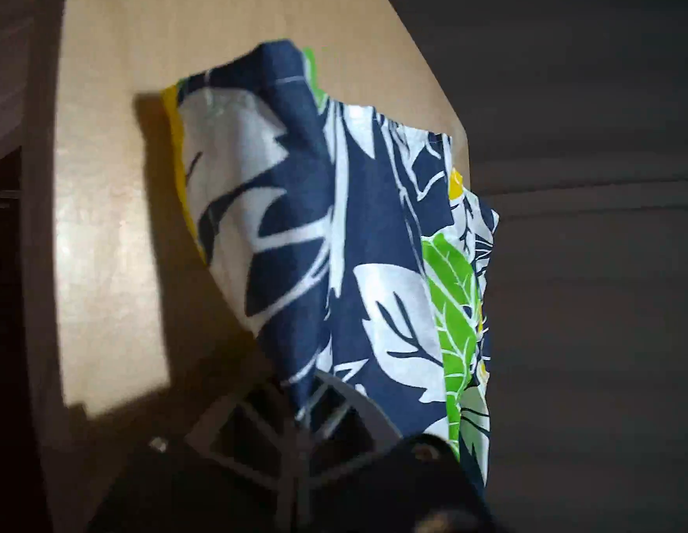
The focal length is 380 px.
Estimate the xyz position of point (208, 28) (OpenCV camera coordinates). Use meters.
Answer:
(-0.039, -0.071, 0.103)

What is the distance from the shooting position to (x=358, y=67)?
0.204 m

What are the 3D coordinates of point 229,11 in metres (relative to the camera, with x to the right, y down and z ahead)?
(-0.036, -0.082, 0.112)

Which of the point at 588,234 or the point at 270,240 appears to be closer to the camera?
the point at 270,240

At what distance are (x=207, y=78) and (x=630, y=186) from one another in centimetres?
115.8

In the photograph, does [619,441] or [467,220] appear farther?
[619,441]

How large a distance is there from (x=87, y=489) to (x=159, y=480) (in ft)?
0.077

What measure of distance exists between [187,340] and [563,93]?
3.907ft

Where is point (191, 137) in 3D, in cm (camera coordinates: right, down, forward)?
(-3.5, -3.0, 8.4)

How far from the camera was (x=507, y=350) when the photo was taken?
108.2 cm

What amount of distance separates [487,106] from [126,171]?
3.832 ft

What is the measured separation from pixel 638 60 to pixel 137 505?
4.284 feet

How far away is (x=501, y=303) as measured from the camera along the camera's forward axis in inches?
42.70

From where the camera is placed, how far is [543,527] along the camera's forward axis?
101.5 centimetres

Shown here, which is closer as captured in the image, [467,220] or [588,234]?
[467,220]

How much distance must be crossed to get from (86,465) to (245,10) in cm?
14.0

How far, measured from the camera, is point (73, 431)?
68 mm

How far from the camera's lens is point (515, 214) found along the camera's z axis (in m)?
1.055

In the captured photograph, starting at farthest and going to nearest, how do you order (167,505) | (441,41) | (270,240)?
(441,41), (270,240), (167,505)

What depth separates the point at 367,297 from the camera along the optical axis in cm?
17.1

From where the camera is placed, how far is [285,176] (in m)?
0.081

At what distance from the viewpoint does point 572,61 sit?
0.963m

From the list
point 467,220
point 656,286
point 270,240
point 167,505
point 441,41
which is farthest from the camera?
point 441,41
